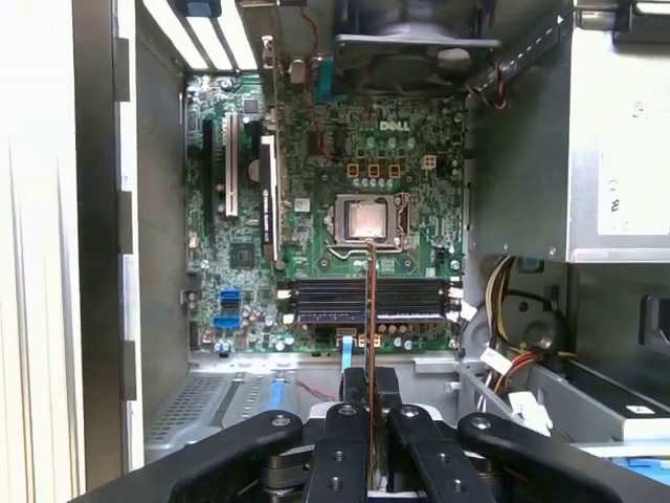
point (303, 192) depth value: 36.6 cm
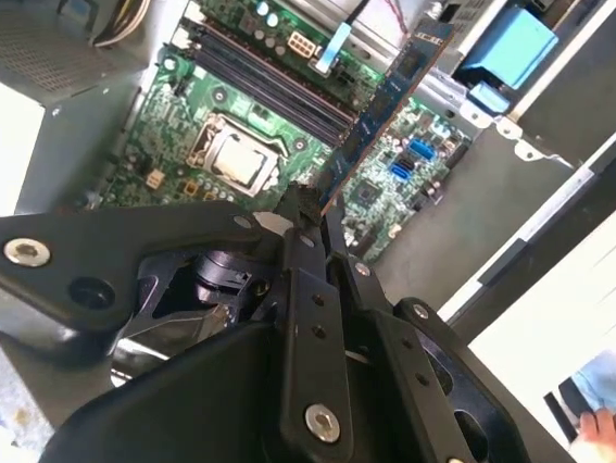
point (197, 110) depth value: 34.6 cm
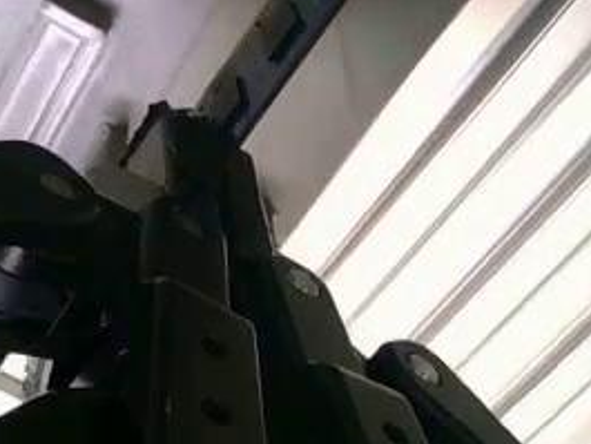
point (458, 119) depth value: 24.7 cm
